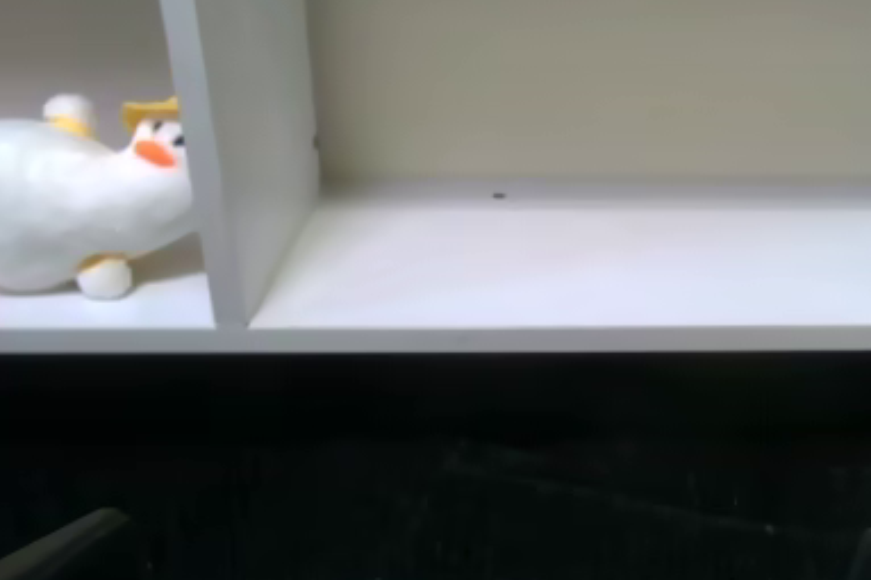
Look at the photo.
How far is it, along the gripper's heading, from the fingertips to the white duck plush at (62, 205) (millimetres)? Just the number. 219
Gripper needs to go left or right to reach the white duck plush at (62, 205)? left
